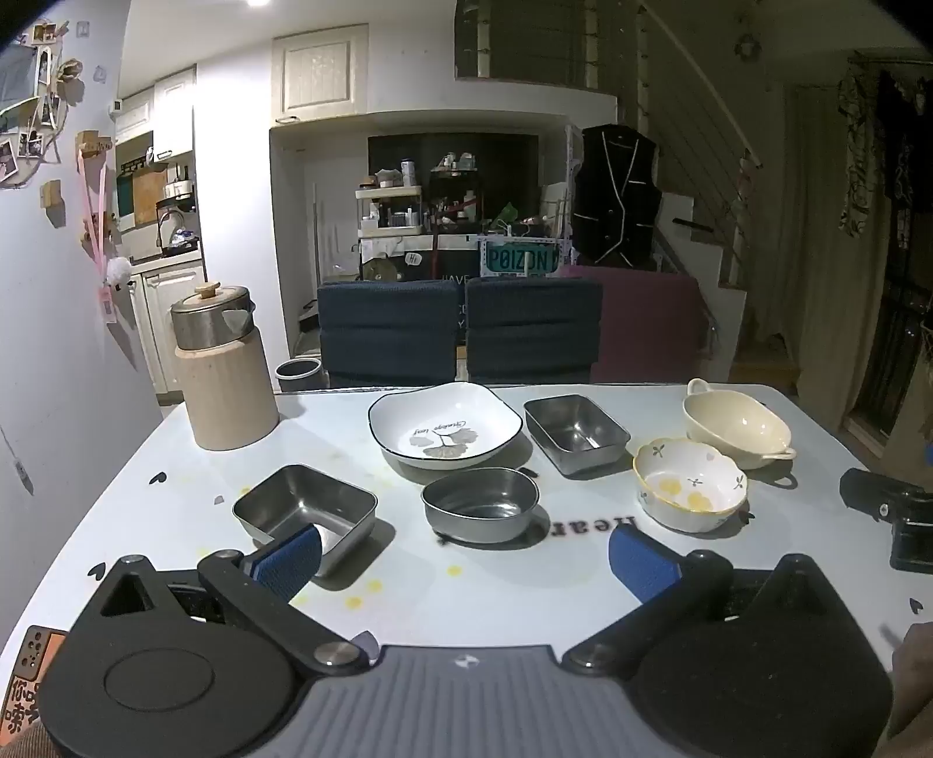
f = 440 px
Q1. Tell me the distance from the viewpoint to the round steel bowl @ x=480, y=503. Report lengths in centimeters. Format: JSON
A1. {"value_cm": 46.2}

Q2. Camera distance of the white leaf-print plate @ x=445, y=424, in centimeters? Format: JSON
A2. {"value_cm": 61.6}

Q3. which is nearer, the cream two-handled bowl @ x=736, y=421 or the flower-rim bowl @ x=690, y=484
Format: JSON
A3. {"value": "flower-rim bowl"}

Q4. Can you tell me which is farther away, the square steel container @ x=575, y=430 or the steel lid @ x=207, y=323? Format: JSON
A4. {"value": "square steel container"}

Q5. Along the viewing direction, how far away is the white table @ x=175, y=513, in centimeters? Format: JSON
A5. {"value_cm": 43.9}

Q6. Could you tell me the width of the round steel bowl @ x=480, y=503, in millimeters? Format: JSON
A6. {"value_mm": 110}

